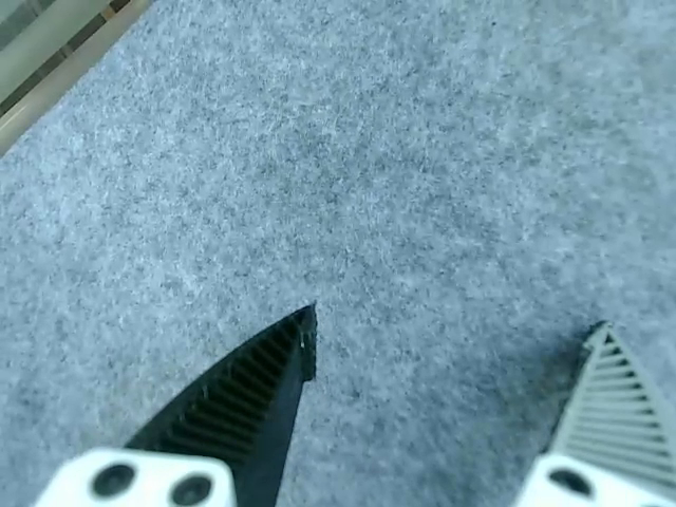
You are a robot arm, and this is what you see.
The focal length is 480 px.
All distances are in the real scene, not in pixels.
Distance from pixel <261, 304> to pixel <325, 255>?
2.4 centimetres
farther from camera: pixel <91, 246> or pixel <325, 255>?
pixel <91, 246>
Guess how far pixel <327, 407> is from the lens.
13.0 centimetres
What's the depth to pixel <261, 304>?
14.1 centimetres
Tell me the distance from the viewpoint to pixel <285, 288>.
14.0 centimetres
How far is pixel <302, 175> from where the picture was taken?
14.5 centimetres
